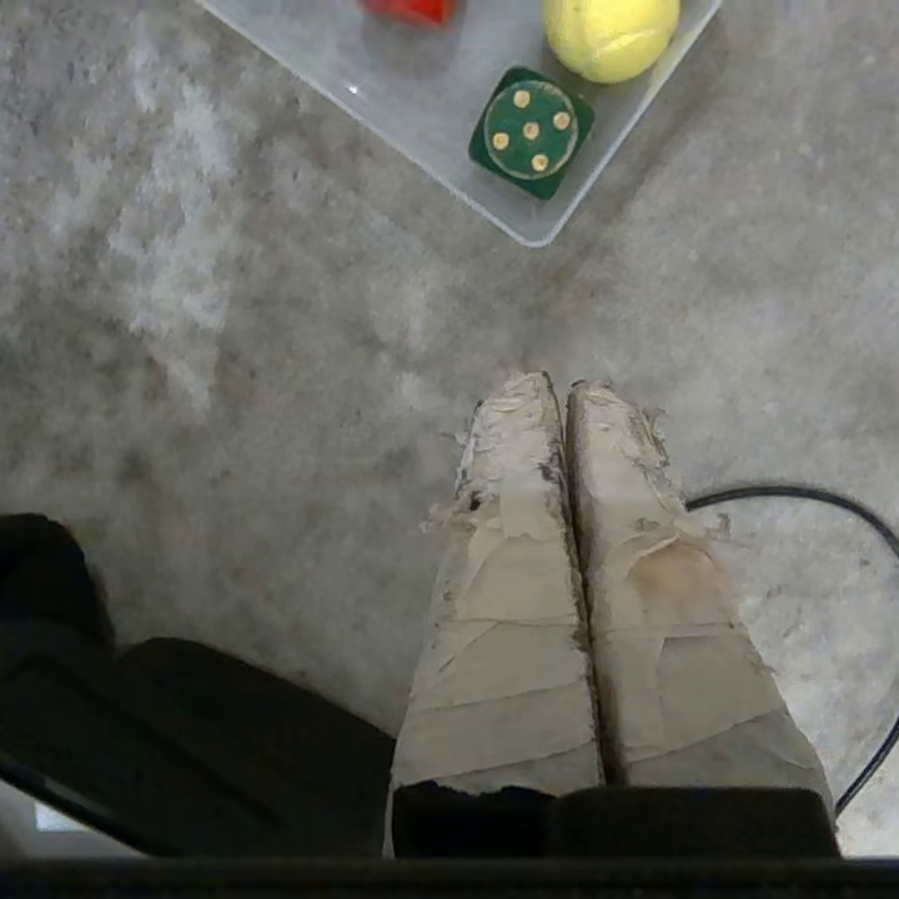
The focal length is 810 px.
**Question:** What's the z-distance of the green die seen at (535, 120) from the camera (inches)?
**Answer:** 15.1

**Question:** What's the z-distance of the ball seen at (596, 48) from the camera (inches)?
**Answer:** 14.7

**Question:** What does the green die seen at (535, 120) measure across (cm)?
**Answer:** 4.8

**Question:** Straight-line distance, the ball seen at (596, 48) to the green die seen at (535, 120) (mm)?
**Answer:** 42

